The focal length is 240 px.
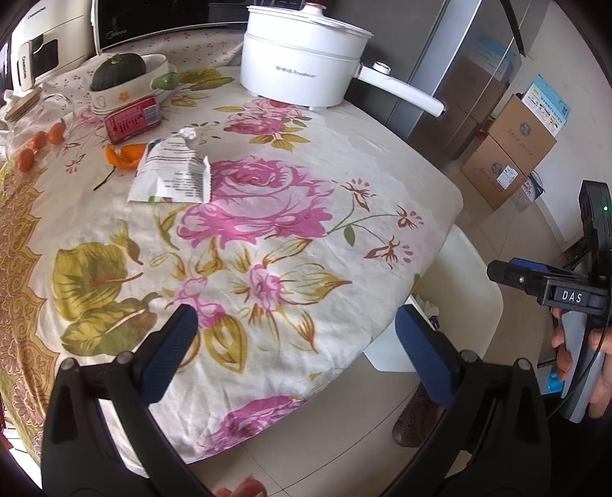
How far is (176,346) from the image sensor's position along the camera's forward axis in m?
0.083

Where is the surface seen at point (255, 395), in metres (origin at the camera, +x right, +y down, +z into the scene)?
(-0.031, 0.119, 0.151)

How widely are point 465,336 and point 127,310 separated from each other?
1.848 feet

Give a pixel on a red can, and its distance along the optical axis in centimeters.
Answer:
[132,119], 23.4 centimeters

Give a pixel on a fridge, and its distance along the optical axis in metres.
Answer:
(458, 77), 0.358 metres

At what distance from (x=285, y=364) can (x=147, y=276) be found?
142mm

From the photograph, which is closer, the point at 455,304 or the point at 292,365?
the point at 292,365

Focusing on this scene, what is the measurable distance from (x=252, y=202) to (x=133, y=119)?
0.718ft

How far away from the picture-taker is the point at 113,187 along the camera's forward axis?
21.5 cm

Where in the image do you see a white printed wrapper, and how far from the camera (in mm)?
(171, 172), 213 mm

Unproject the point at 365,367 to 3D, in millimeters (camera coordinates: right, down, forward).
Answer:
(159, 290, 467)

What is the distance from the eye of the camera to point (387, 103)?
0.496 m

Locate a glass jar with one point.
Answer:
(38, 114)

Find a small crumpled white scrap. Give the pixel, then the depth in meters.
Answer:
(187, 133), 0.228 meters

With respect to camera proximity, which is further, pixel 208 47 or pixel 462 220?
pixel 462 220

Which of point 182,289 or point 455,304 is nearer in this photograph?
point 182,289

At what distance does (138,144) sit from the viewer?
9.08 inches

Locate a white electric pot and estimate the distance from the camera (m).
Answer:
[302,57], 0.281 m

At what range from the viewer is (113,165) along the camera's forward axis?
0.754 feet

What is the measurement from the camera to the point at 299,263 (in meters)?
0.215

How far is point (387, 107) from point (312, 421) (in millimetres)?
758

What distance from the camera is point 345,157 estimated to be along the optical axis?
1.055 ft

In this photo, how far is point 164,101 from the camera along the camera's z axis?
0.317 m
